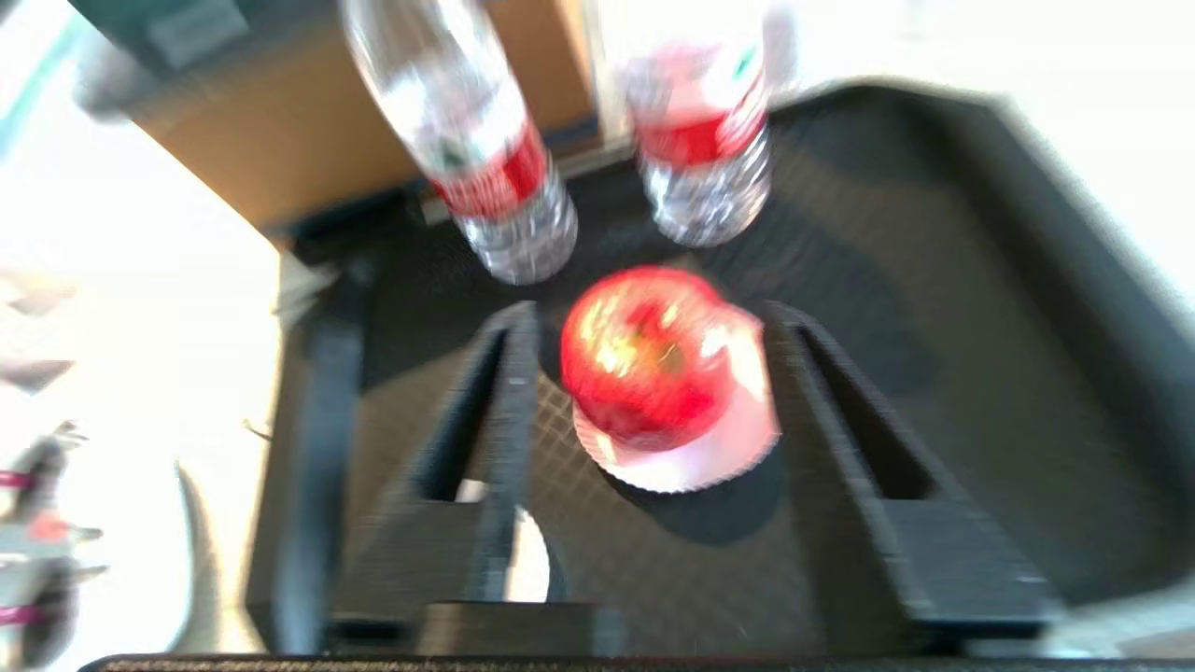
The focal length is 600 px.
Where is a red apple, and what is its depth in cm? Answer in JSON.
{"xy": [645, 357], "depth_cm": 26.3}
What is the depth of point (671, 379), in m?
0.26
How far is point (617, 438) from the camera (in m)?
0.28
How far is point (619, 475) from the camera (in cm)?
29.7
